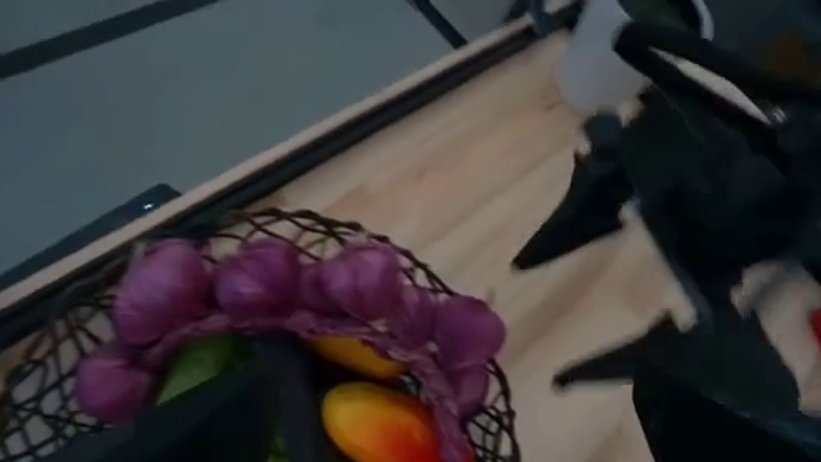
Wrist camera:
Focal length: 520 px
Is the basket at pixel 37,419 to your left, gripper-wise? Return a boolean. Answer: True
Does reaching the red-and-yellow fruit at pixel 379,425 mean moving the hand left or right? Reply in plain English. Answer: Left, I think.
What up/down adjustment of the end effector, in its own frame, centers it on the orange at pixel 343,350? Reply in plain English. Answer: Shift 11.1 cm down.
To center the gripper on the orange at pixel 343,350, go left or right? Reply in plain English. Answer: Left for the orange at pixel 343,350.
